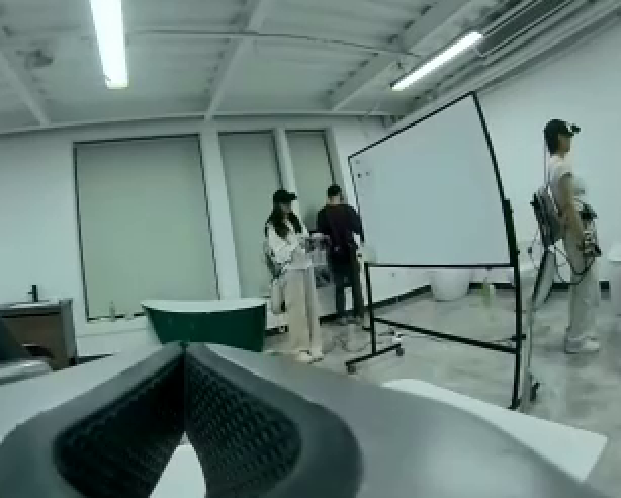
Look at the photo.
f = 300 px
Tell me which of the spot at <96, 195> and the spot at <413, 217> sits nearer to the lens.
the spot at <413, 217>
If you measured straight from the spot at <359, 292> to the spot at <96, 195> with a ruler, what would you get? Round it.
about 12 feet
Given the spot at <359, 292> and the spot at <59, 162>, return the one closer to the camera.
the spot at <59, 162>
